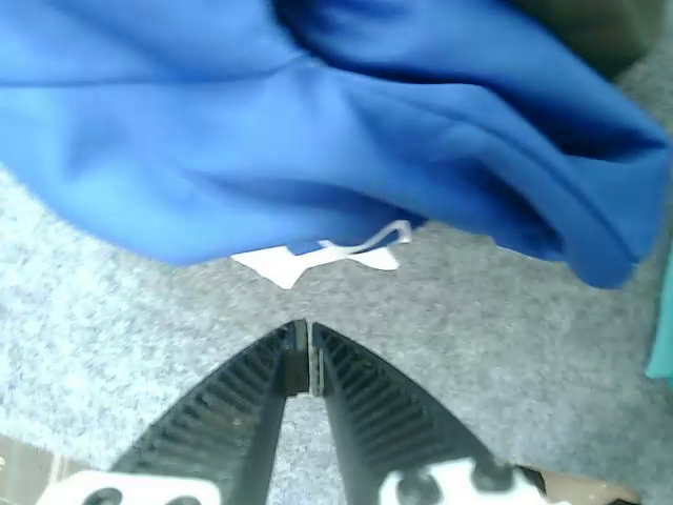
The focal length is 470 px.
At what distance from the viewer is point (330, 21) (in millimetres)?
117

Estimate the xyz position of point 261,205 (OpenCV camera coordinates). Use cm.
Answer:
(-2.0, -1.3, 12.9)

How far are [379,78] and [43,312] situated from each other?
0.704ft

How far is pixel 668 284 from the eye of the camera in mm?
211

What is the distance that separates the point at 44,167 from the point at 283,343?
0.276ft

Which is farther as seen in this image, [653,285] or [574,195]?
[653,285]

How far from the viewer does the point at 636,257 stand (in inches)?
5.30

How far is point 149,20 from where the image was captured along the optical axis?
100 mm

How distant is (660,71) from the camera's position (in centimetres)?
18.8

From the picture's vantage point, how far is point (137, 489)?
0.237 ft

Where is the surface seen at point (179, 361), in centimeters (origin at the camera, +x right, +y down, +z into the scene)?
(-7.9, 5.5, 24.3)

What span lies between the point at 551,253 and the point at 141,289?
0.185 meters

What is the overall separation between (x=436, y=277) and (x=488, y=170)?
0.102 metres

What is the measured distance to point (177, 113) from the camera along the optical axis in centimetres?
11.9

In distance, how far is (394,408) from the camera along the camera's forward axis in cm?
9.6

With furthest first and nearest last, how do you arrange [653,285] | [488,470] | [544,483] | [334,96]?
[544,483]
[653,285]
[334,96]
[488,470]

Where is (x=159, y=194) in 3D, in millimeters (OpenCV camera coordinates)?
(-49, -17, 133)

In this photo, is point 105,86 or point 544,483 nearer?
point 105,86

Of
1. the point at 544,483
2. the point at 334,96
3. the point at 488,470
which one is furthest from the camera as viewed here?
the point at 544,483

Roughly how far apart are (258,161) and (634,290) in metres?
0.186

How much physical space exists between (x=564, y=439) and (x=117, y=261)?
235 millimetres

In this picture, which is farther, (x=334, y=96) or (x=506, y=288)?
(x=506, y=288)

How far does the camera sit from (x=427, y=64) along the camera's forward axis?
0.389ft
